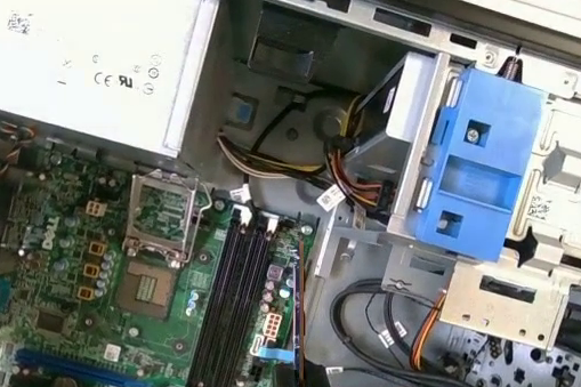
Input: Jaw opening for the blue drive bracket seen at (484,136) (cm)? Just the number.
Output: 4.5
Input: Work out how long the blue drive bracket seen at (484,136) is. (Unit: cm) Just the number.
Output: 8.1
